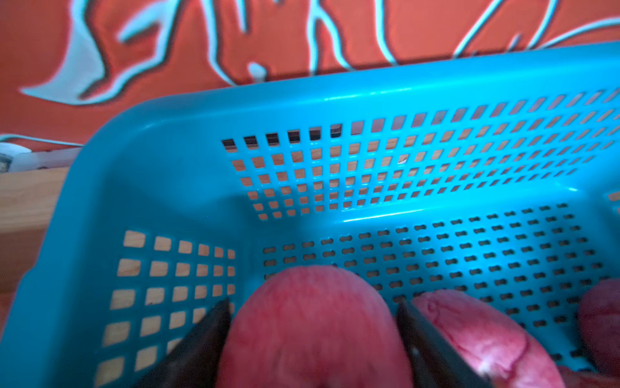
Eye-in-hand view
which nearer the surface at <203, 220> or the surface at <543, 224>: surface at <203, 220>
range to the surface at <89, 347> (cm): 6.9
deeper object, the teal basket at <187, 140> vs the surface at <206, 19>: surface at <206, 19>
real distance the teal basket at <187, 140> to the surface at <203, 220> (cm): 5.0
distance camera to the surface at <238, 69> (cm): 17.8
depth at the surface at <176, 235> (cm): 11.0
